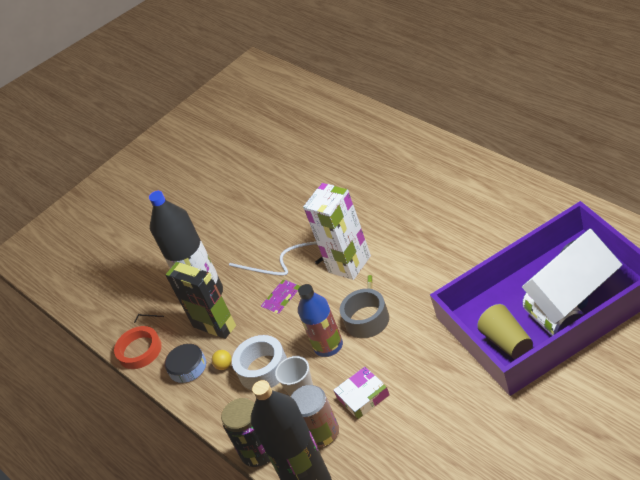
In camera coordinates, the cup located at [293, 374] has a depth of two hundred thirty-eight centimetres.
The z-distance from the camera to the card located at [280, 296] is two hundred fifty-nine centimetres.
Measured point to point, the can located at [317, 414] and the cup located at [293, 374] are eighteen centimetres apart.
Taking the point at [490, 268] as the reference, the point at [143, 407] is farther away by one hundred twenty-one centimetres.
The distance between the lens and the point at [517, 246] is two hundred forty-two centimetres.
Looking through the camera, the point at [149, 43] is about five hundred six centimetres away.
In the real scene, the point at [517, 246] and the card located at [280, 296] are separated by fifty-four centimetres, point to point.
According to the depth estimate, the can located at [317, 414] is two hundred twenty-one centimetres from the camera.
